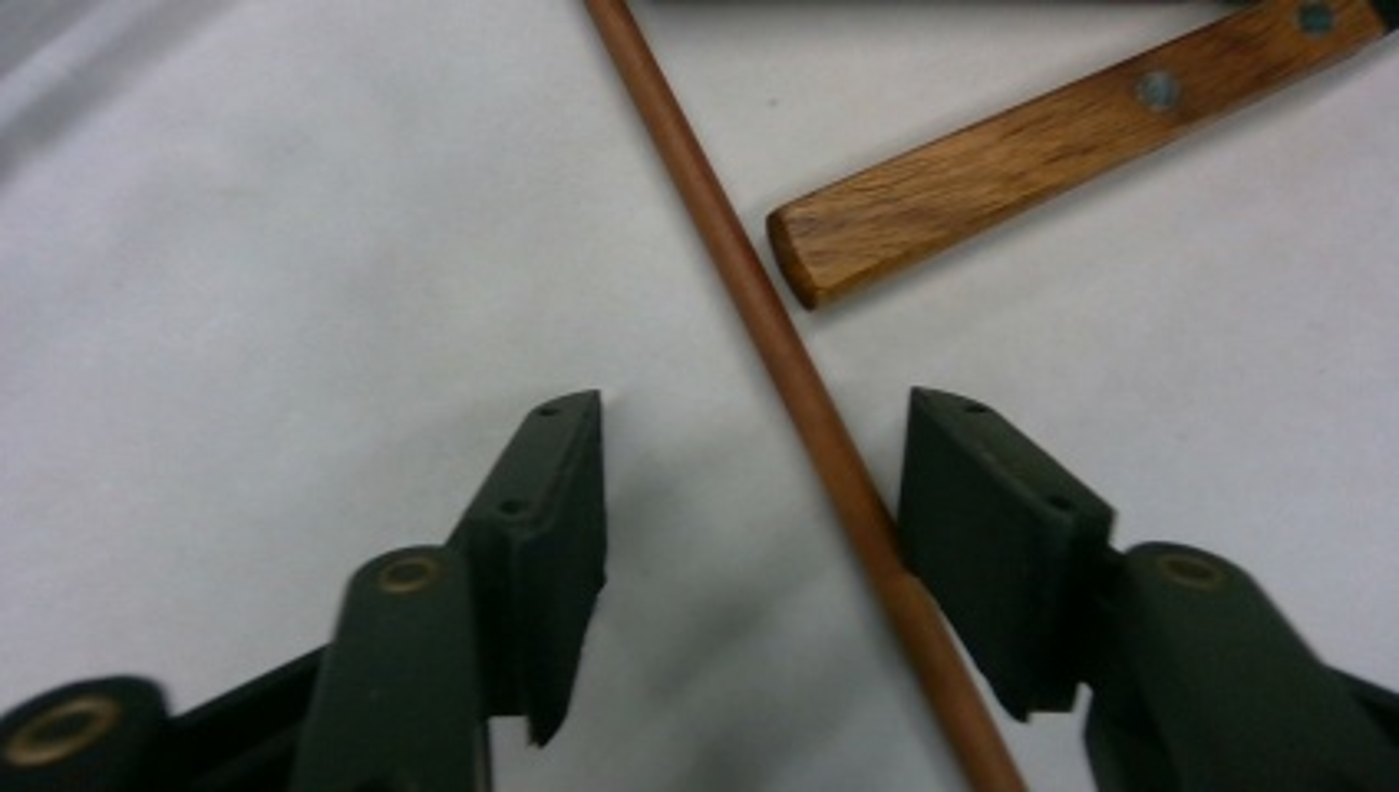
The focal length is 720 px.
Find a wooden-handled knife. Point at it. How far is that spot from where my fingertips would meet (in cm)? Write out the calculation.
Where the fingertips would meet: pixel (760, 444), depth ~ 11.4 cm
Wooden-handled knife: pixel (892, 216), depth ~ 10.5 cm
Ahead = object depth - fingertip depth = 10.5 - 11.4 = -0.9 cm
Right of the fingertips ~ 1.9 cm
Down from the fingertips ~ -3.4 cm
Straight-line distance = sqrt(ahead**2 + right**2 + down**2) = sqrt((-0.9)**2 + 1.9**2 + (-3.4)**2) = 4.0 cm
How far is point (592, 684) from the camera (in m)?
0.107
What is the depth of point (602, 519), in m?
0.105
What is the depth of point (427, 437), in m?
0.109
